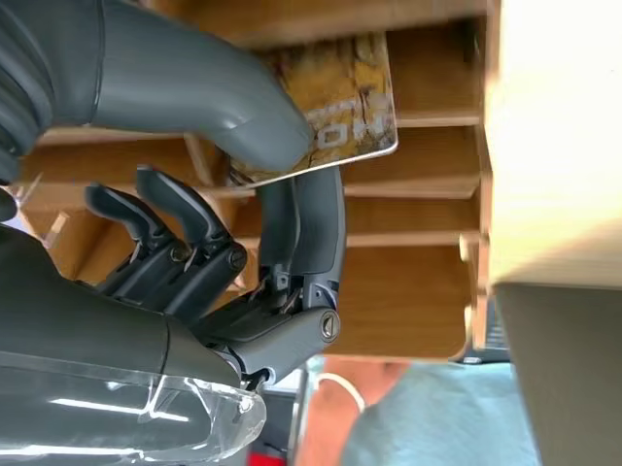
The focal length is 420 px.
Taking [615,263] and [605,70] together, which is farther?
[615,263]

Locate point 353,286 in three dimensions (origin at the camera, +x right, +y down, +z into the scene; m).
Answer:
(0.021, 0.027, 0.209)

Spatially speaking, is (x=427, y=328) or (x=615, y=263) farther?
(x=615, y=263)

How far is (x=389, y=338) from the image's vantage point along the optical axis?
0.622 ft

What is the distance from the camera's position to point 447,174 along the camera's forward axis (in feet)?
0.461

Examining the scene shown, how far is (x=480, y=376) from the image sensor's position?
1.728ft

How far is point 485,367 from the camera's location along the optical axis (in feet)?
1.751

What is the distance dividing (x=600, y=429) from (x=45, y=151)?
0.339 m

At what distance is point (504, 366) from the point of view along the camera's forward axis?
530 mm

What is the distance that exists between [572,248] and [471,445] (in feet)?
0.914

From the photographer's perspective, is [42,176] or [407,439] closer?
[42,176]

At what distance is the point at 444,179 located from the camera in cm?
14.0

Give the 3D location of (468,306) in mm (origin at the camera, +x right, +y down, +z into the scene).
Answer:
(72, 33, 191)

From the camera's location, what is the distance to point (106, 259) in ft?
0.718

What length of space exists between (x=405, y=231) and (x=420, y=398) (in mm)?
431

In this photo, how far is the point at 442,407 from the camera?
512 millimetres
